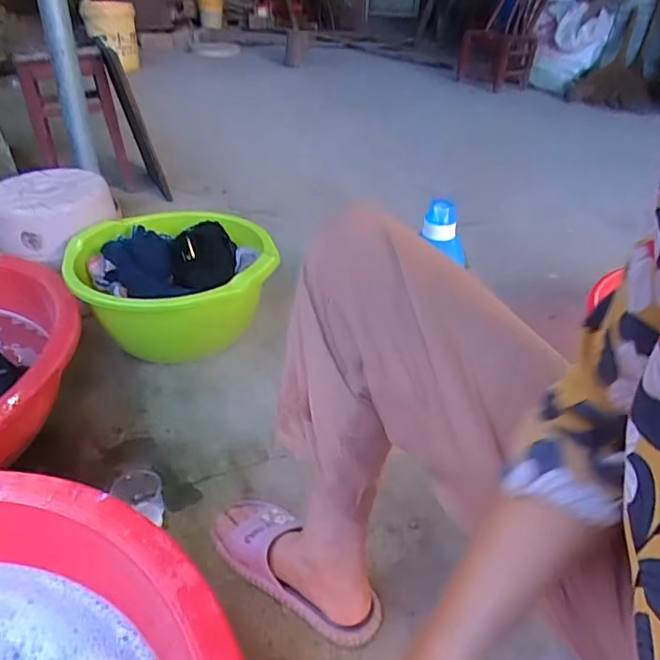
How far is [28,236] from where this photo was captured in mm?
1048

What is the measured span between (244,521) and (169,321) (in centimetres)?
37.8

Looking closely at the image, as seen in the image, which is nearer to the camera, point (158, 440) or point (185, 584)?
point (185, 584)

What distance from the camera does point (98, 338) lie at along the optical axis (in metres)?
1.057

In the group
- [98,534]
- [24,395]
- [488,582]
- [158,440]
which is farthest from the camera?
[158,440]

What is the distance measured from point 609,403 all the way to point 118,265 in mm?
904

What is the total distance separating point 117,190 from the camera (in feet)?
5.403

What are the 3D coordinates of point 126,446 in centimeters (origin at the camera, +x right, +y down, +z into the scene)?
(-33.5, 19.2, 88.1)

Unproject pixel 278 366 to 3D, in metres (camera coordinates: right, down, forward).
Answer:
(-0.104, 0.074, 1.080)

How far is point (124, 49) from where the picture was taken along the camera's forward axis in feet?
8.080

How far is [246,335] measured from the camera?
112.2 centimetres

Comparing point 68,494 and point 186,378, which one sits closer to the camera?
point 68,494

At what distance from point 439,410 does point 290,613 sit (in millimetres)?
377

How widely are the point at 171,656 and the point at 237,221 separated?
0.792 metres

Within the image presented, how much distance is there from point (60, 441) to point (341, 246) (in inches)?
24.68

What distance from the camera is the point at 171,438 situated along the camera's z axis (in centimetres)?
90.3

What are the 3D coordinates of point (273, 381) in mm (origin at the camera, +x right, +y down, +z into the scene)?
(-110, 101, 1042)

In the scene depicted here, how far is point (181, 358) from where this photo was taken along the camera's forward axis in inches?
40.61

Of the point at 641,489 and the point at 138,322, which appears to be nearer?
the point at 641,489

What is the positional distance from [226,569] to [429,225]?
671mm

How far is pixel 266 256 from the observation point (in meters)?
1.021

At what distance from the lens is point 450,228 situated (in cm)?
100.5

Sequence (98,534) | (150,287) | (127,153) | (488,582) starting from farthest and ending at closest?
1. (127,153)
2. (150,287)
3. (98,534)
4. (488,582)
